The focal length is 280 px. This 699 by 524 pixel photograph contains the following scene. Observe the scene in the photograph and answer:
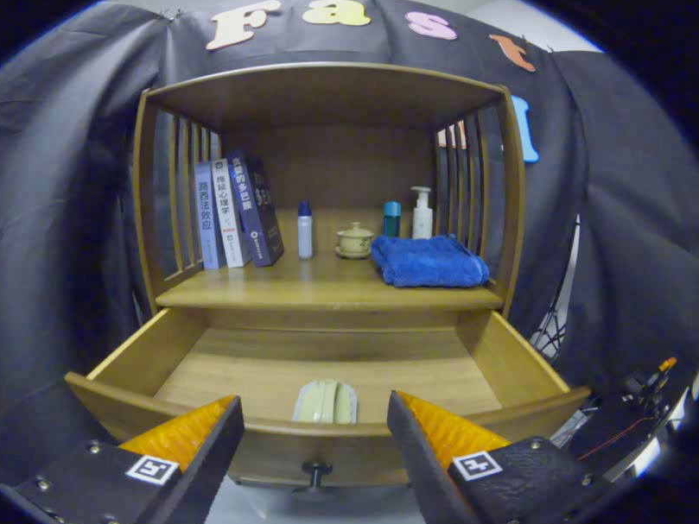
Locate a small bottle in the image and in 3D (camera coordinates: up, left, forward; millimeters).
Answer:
[304, 230], at (79, 94, 596)

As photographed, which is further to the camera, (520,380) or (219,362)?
(219,362)

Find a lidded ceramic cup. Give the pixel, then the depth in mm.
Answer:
(355, 239), 593 mm

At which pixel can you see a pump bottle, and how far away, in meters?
(422, 212), 0.613 meters

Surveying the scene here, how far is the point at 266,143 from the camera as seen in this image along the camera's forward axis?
2.065 feet

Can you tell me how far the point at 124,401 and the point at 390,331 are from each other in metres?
0.452

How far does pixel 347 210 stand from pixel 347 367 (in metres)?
0.432

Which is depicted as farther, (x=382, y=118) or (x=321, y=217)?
(x=321, y=217)

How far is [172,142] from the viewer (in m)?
0.391

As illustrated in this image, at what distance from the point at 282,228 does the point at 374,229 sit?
22.5 cm

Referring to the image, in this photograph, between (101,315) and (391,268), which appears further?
(101,315)

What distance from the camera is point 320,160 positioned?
65.1 cm

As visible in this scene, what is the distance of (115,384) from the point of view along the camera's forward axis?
20.9cm

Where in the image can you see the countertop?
(295, 288)

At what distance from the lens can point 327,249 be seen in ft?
2.302

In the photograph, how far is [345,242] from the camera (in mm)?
601

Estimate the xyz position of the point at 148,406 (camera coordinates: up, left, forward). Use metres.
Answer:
(-0.131, 0.162, 0.157)

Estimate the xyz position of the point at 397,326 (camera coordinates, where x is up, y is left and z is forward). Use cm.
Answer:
(-13.8, -9.2, 51.7)

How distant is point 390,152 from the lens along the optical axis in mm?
656

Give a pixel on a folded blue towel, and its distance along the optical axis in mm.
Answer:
[428,261], 434 mm

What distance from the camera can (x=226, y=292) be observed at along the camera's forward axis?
0.402m

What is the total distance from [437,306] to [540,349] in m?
1.325
